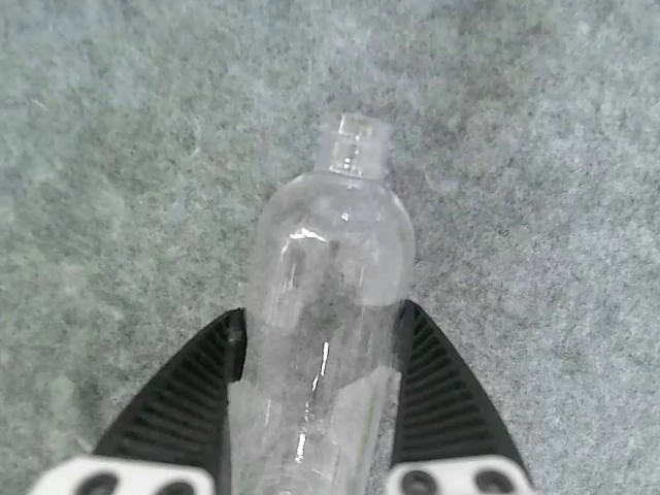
Along the camera's viewing axis, pixel [543, 390] is 178 millimeters out.
A straight line from pixel [93, 164] to pixel [367, 434] would be 113 millimeters long.
Along the camera's viewing axis, pixel [203, 303] is 139 millimeters out.
